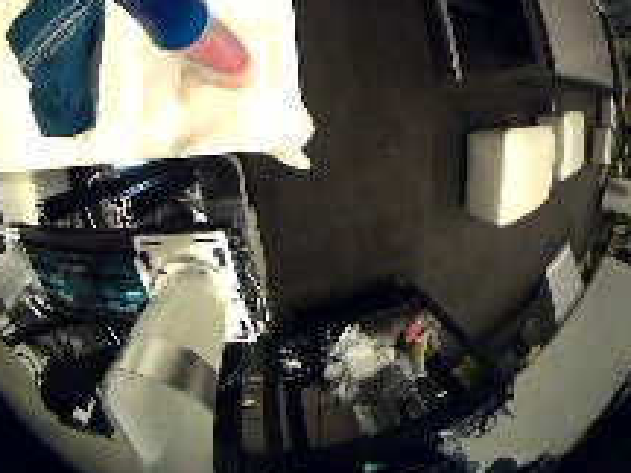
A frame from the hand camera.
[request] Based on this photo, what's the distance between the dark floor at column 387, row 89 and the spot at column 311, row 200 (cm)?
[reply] 64.9 cm.
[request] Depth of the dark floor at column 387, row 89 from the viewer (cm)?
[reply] 83.5 cm.
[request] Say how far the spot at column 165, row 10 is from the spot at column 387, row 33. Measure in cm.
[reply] 112.6 cm.
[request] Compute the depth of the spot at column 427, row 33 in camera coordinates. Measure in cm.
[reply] 71.6 cm.
